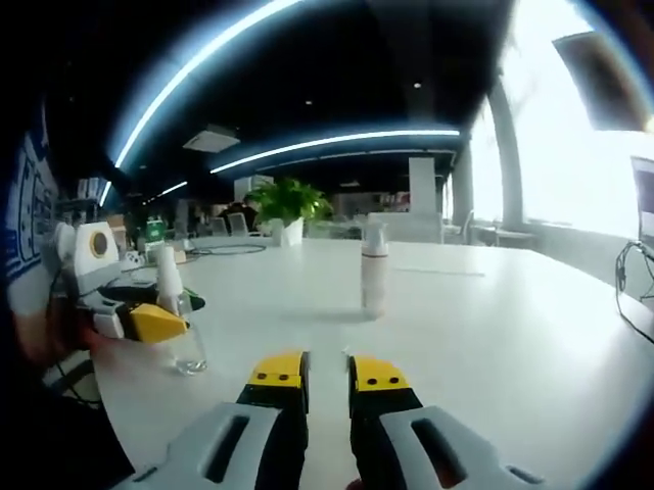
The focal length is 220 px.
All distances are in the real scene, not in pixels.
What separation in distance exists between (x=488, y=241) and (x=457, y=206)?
10.118ft

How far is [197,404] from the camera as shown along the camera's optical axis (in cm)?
10.4

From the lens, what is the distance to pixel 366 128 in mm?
3434

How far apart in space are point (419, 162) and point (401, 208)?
1.24m

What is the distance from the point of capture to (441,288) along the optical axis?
368 millimetres

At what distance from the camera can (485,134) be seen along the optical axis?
2319mm

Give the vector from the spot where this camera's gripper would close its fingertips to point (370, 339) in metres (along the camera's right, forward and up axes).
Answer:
(0.024, 0.087, -0.037)

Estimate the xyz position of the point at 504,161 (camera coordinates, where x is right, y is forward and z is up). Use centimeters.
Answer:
(197.6, 182.7, 106.6)

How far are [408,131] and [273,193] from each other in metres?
3.46

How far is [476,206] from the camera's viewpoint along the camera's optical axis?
9.845ft

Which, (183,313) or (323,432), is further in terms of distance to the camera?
(183,313)

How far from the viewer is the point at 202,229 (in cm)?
483.5

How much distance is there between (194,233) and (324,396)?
5.95 meters

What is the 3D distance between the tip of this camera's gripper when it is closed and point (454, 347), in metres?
0.13

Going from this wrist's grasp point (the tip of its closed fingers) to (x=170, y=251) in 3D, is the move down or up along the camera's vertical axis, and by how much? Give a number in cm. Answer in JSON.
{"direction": "up", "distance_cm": 5.6}

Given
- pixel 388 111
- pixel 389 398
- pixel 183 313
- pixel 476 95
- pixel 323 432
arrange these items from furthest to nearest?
pixel 388 111
pixel 476 95
pixel 183 313
pixel 323 432
pixel 389 398

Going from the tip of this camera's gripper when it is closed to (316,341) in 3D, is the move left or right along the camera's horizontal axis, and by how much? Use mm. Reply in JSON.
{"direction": "left", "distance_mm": 32}

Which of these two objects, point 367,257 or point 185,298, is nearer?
point 185,298

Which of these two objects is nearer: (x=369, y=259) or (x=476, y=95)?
(x=369, y=259)

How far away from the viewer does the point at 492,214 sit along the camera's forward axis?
2.42m

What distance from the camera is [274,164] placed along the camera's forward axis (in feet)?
15.77

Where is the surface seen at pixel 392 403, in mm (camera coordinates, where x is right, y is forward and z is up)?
(20, 61, -54)

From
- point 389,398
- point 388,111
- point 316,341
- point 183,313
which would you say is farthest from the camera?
point 388,111

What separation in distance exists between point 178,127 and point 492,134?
16.423 ft

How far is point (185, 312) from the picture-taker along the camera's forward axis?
0.14m

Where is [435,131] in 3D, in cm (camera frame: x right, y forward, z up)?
(177.9, 316.7, 217.3)

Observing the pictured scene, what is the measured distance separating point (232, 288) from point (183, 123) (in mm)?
3954
